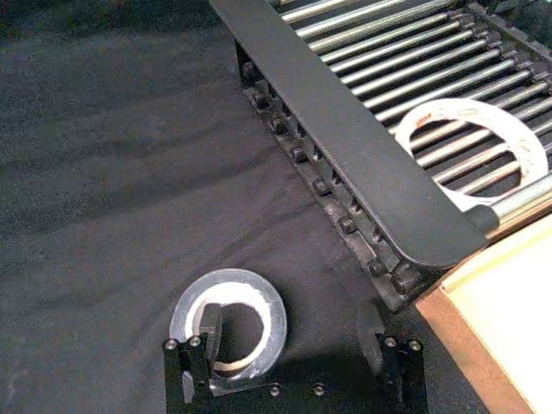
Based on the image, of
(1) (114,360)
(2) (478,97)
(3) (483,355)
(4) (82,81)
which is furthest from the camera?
(4) (82,81)

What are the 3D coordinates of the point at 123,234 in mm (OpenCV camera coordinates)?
(-103, 15, 225)

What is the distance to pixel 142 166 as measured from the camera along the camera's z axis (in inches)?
9.97

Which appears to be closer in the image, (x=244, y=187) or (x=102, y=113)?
(x=244, y=187)

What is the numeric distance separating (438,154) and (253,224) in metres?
0.134

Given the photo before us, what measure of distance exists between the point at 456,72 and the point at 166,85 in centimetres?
24.6

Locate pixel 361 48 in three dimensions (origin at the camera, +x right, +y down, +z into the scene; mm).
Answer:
(72, -141, 292)

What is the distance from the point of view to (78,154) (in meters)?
0.263

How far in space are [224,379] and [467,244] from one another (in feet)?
0.400

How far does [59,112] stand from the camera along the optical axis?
28.9 centimetres

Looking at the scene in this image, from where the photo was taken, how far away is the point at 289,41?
18.5 centimetres

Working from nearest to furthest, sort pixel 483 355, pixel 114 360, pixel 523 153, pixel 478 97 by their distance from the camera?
pixel 483 355 < pixel 114 360 < pixel 523 153 < pixel 478 97

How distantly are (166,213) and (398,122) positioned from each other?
7.10 inches

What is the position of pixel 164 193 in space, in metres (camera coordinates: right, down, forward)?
(-0.080, -0.013, 0.240)

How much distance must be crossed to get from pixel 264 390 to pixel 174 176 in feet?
0.565

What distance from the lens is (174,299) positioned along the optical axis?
20.1cm

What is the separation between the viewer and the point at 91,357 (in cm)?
18.7

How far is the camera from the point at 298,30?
10.37 inches

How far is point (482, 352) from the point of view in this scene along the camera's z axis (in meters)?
0.151

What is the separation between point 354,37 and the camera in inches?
11.50

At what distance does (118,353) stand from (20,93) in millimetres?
264

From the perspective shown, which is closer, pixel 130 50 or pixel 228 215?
pixel 228 215
